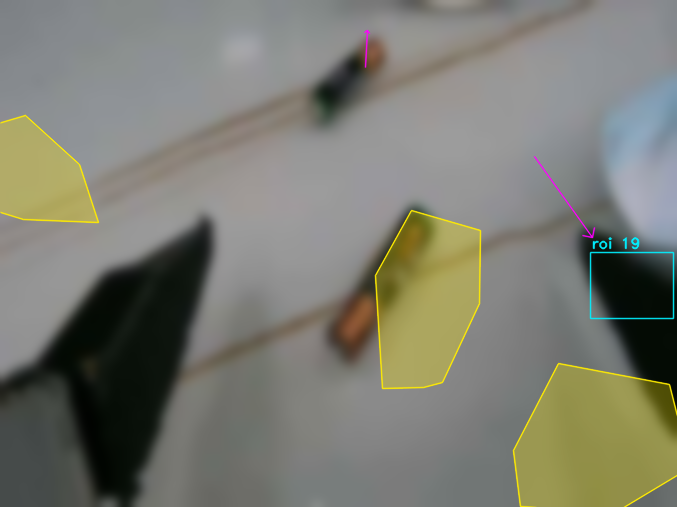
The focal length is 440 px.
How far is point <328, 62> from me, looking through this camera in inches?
8.3
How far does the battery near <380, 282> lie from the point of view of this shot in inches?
5.2
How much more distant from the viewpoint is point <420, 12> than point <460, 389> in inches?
4.4
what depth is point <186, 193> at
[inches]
6.7
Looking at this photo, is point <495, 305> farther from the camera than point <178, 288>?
Yes.
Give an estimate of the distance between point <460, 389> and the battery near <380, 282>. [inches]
1.3
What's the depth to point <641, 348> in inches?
3.8
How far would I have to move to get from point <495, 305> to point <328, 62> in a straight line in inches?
5.0
